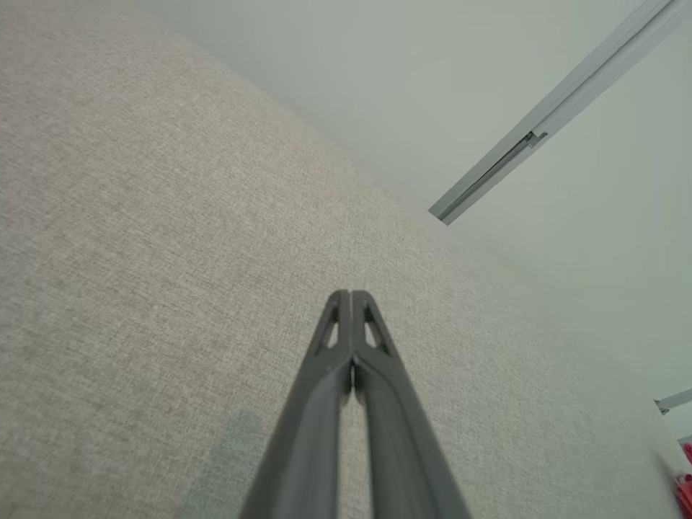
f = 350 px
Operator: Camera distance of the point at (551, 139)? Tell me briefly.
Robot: 63.2cm.
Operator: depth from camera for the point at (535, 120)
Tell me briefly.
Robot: Approximately 61.2cm.
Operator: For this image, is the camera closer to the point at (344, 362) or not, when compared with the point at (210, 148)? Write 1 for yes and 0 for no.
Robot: 1
